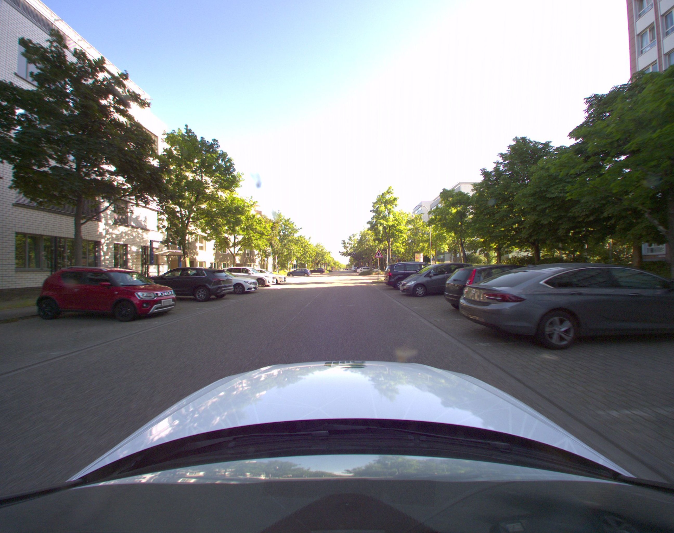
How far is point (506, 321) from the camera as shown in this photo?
14.7 ft

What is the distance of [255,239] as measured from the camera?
2622 centimetres

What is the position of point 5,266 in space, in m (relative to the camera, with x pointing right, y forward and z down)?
(-17.47, 13.09, 0.07)

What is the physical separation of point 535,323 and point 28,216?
2332cm

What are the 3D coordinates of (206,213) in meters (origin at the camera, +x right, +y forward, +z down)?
(-9.19, 17.11, -3.47)

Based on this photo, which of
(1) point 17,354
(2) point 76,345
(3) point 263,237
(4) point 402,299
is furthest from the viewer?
(3) point 263,237

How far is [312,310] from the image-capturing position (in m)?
9.00

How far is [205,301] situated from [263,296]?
2.89 metres

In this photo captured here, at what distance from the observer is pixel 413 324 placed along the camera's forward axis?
6.63 m

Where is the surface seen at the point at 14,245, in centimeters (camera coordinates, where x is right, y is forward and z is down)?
(-1746, 1346, -103)

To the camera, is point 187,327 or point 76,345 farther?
point 187,327

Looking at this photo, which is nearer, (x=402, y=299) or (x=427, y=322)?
(x=427, y=322)

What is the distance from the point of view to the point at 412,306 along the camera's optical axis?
31.2 ft

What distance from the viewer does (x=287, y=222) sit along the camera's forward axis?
44.8m

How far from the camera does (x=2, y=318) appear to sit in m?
7.40

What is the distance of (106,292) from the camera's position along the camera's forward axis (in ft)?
24.8

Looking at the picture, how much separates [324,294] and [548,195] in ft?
41.5

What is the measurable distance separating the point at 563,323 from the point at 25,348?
10.3 meters

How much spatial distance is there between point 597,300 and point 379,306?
20.6 feet

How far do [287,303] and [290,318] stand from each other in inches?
134

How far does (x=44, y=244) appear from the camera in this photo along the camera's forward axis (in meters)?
15.0

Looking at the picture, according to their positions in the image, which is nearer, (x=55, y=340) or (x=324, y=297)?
(x=55, y=340)

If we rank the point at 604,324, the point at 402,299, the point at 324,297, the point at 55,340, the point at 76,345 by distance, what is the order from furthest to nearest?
the point at 324,297 > the point at 402,299 > the point at 55,340 > the point at 76,345 > the point at 604,324
